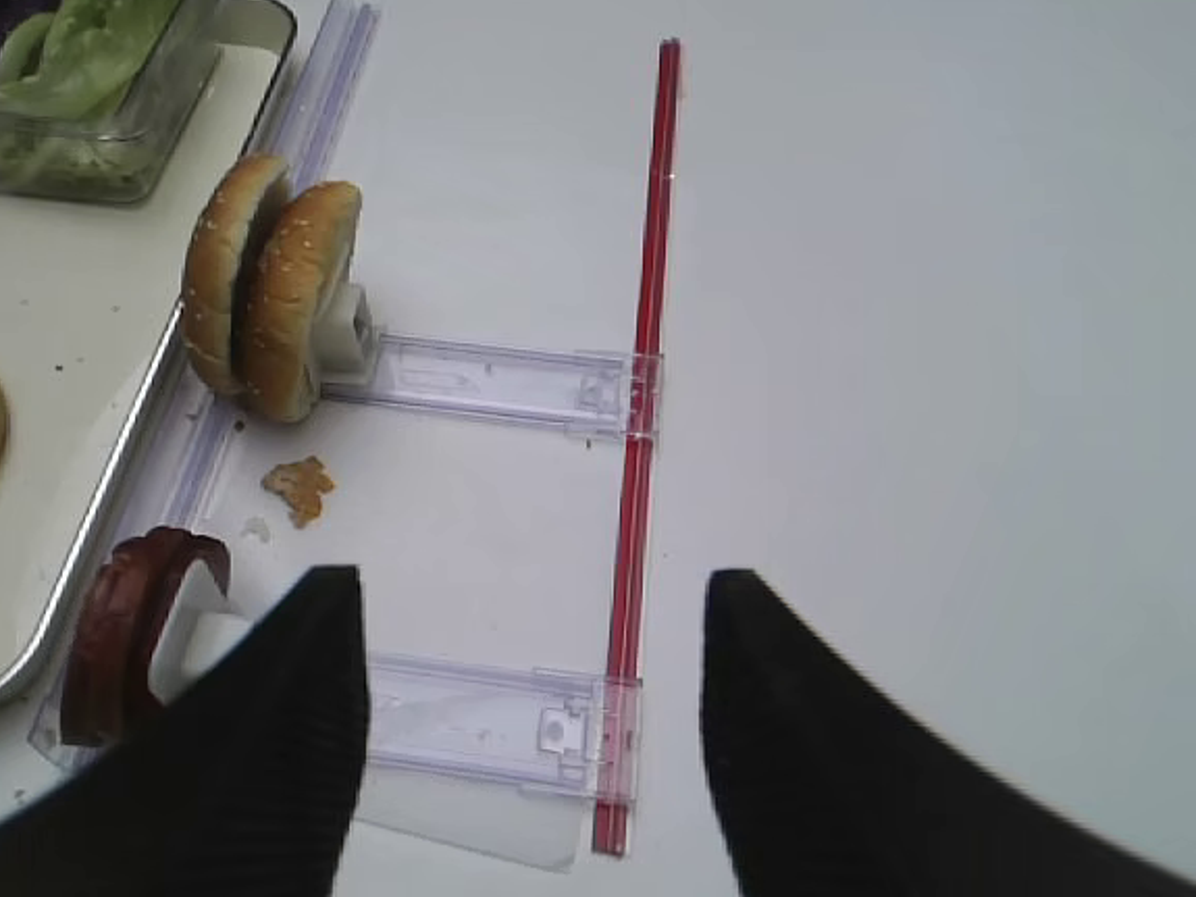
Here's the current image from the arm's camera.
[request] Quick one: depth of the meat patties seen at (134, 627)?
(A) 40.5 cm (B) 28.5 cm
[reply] (B) 28.5 cm
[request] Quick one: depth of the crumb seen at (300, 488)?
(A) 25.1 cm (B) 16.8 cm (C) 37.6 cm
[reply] (C) 37.6 cm
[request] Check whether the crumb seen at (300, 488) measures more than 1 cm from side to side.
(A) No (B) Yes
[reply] (B) Yes
